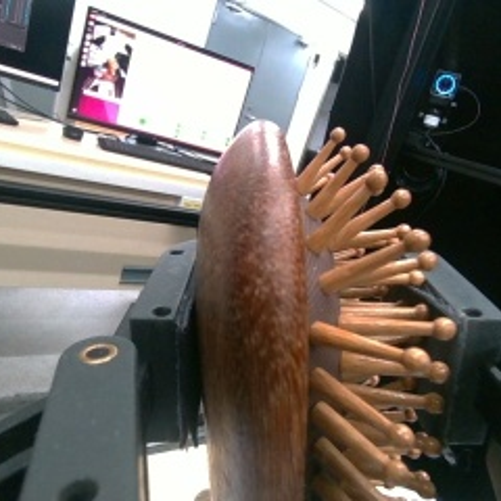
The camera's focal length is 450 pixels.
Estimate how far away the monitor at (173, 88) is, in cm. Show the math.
Real size ≈ 60.0 cm
Edge pixels: (77, 62), (242, 107)
Size in the image = sqrt((242 - 77)^2 + (107 - 62)^2) = 171 px
Distance = focal length * real size / size in the image = 450 * 60.0 / 171 = 157.9 cm
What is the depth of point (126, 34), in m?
1.464
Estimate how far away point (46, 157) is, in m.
1.157
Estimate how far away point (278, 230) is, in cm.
7.4
